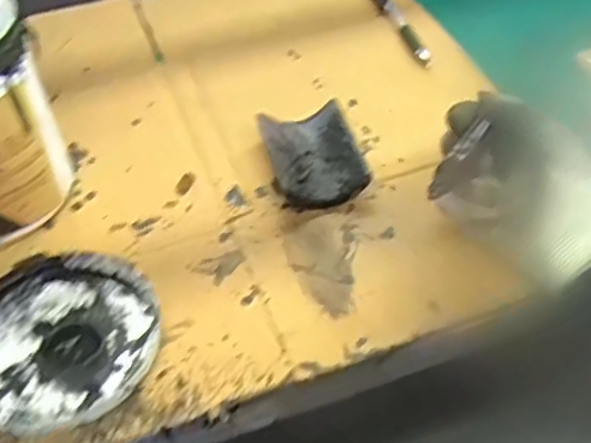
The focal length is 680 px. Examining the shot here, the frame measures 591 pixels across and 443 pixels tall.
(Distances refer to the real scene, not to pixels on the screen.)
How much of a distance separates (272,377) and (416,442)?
1.470 feet

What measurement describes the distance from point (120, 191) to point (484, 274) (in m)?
0.269

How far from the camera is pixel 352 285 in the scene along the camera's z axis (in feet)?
1.460

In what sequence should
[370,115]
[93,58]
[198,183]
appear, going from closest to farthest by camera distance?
[198,183]
[370,115]
[93,58]

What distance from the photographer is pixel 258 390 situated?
0.395 metres

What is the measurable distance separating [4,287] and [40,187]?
7.2 cm

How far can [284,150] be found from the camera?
510mm

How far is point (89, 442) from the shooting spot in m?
0.372

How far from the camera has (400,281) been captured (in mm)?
441

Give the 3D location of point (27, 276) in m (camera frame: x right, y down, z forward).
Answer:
(-0.174, 0.036, 0.448)

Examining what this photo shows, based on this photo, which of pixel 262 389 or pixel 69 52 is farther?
pixel 69 52

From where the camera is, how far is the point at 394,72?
0.604 m

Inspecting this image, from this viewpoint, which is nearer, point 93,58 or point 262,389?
point 262,389

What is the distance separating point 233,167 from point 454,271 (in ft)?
0.614

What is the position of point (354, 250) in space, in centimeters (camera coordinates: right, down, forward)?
(4.0, 2.0, 46.4)

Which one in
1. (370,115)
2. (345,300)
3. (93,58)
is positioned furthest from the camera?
(93,58)

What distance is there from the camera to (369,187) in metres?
0.505

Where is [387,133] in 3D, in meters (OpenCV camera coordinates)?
(0.074, -0.070, 0.545)

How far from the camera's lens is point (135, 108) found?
22.76 inches

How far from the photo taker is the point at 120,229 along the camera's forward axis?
48.5 cm

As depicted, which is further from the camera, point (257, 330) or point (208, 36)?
point (208, 36)

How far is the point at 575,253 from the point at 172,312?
249 millimetres

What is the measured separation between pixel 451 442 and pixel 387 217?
0.407 m
